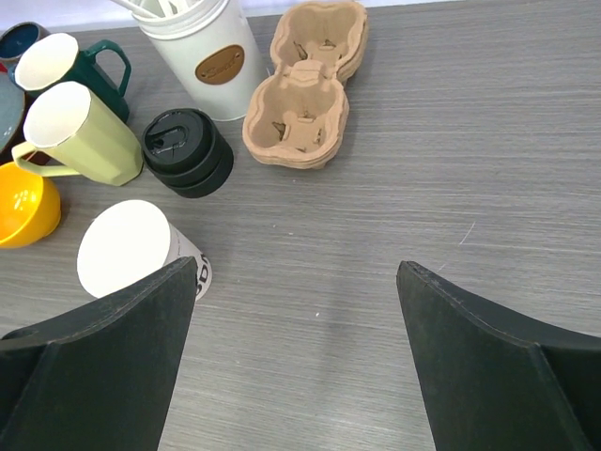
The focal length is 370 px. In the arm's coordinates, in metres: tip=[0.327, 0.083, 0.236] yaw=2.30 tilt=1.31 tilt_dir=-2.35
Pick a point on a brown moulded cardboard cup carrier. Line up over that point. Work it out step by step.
Brown moulded cardboard cup carrier: at (295, 122)
Where the gripper would land: (353, 338)
Error right in the picture ≈ -0.051 m
Error up in the picture ≈ 0.237 m
Picture right, in the arm's axes = (cos(yaw), sin(yaw)) = (cos(2.30), sin(2.30)) = (-0.666, 0.746)
Picture up, in the arm's axes = (-sin(yaw), cos(yaw)) = (-0.746, -0.666)
Move = error right * picture right + error up * picture up = -0.051 * (-0.666, 0.746) + 0.237 * (-0.746, -0.666) = (-0.143, -0.196) m
New position = tip + move = (0.327, 0.083) + (-0.143, -0.196) = (0.184, -0.113) m
Distance to move = sqrt((-0.143)^2 + (-0.196)^2) = 0.243 m
Lined up already (within 0.02 m)? 0.243 >= 0.02, so no
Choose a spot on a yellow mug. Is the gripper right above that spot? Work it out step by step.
Yellow mug: at (69, 126)
Where the gripper would land: (353, 338)
Error right in the picture ≈ -0.268 m
Error up in the picture ≈ 0.201 m
Picture right, in the arm's axes = (cos(yaw), sin(yaw)) = (cos(2.30), sin(2.30)) = (-0.666, 0.746)
Picture up, in the arm's axes = (-sin(yaw), cos(yaw)) = (-0.746, -0.666)
Move = error right * picture right + error up * picture up = -0.268 * (-0.666, 0.746) + 0.201 * (-0.746, -0.666) = (0.029, -0.334) m
New position = tip + move = (0.327, 0.083) + (0.029, -0.334) = (0.356, -0.251) m
Distance to move = sqrt(0.029^2 + (-0.334)^2) = 0.335 m
Lined up (within 0.02 m)? 0.335 >= 0.02, so no
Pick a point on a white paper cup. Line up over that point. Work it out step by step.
White paper cup: at (130, 241)
Where the gripper would land: (353, 338)
Error right in the picture ≈ -0.172 m
Error up in the picture ≈ 0.068 m
Picture right, in the arm's axes = (cos(yaw), sin(yaw)) = (cos(2.30), sin(2.30)) = (-0.666, 0.746)
Picture up, in the arm's axes = (-sin(yaw), cos(yaw)) = (-0.746, -0.666)
Move = error right * picture right + error up * picture up = -0.172 * (-0.666, 0.746) + 0.068 * (-0.746, -0.666) = (0.064, -0.174) m
New position = tip + move = (0.327, 0.083) + (0.064, -0.174) = (0.391, -0.091) m
Distance to move = sqrt(0.064^2 + (-0.174)^2) = 0.185 m
Lined up already (within 0.02 m)? 0.185 >= 0.02, so no
